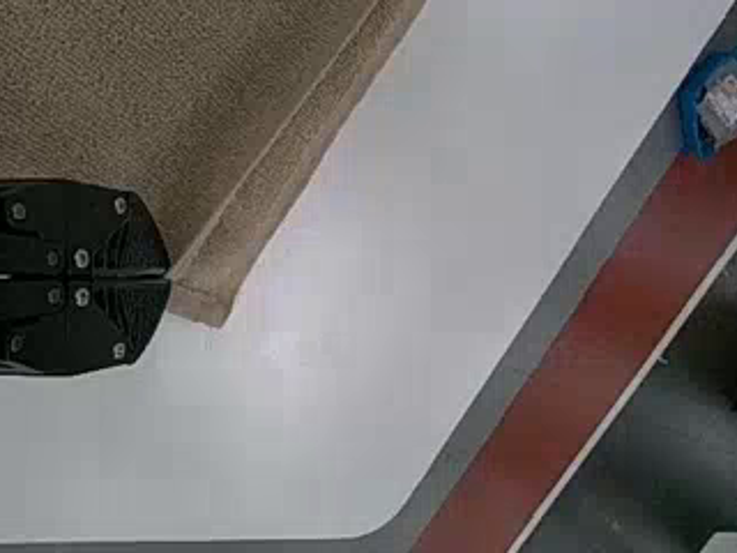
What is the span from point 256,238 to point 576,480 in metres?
2.990

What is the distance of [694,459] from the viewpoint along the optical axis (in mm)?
3670

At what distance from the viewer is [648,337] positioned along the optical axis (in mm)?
2461

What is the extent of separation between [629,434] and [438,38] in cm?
311.7

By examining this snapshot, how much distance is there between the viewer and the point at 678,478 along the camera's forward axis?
11.925ft

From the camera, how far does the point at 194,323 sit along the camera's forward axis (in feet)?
0.806

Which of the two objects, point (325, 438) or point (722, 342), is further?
point (722, 342)

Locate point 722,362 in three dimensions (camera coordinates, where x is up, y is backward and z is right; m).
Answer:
(-0.517, -3.114, 2.108)

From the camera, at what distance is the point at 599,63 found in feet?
1.035

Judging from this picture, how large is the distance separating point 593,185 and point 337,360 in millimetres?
220

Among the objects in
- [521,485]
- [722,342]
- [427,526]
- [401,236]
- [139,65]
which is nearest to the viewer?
[139,65]

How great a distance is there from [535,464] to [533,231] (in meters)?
2.374

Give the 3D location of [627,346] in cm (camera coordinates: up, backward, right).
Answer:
(-32.6, -239.4, 119.8)

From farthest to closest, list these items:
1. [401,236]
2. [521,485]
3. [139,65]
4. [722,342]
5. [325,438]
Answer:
[722,342] > [521,485] > [325,438] > [401,236] > [139,65]

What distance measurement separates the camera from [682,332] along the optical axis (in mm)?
2631

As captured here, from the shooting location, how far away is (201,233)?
8.10 inches

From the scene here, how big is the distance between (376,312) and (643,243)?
2.063m

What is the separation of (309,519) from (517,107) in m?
0.310

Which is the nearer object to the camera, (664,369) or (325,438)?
(325,438)

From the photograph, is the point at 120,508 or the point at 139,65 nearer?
the point at 139,65

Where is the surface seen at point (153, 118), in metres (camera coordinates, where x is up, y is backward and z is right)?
(0.062, -0.190, -0.085)

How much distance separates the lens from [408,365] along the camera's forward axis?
34.4 centimetres

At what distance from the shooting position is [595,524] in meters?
3.195
